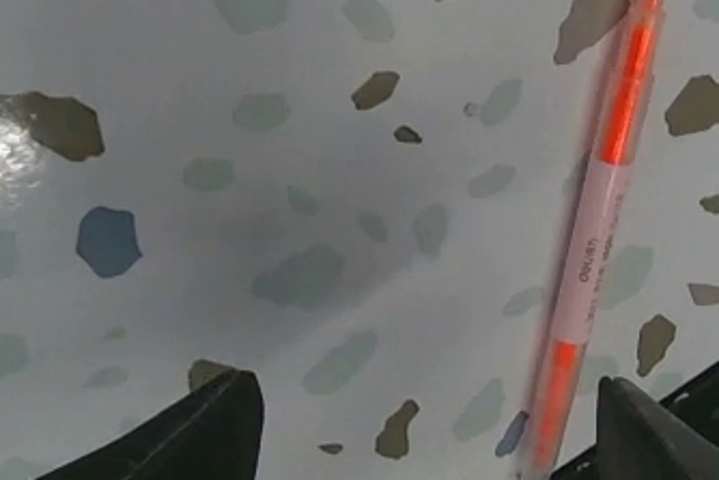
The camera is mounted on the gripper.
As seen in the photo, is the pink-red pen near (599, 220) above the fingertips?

Yes

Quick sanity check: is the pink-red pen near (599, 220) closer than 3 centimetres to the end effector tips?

No

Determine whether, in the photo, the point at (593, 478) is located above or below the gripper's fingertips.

Below

